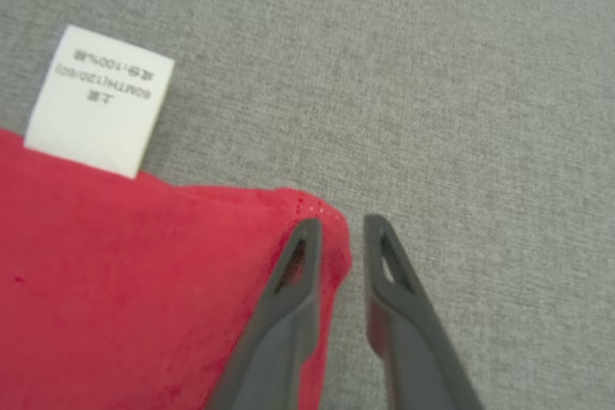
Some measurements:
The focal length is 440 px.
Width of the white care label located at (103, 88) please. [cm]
Probably around 2.7 centimetres.
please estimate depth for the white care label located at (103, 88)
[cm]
Depth: 10.5 centimetres.
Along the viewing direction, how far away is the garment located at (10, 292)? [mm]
Roughly 93 millimetres from the viewpoint.
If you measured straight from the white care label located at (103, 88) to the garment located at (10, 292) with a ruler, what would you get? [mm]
Roughly 50 millimetres in a straight line.
